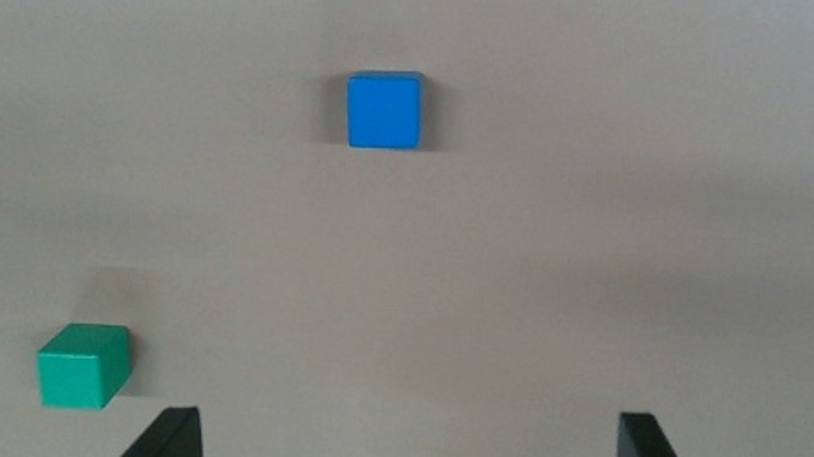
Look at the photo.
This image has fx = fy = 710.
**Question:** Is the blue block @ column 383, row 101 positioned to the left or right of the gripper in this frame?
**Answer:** left

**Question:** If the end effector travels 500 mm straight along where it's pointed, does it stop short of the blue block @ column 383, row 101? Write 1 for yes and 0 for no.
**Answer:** 0

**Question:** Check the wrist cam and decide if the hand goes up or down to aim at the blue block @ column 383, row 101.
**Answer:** up

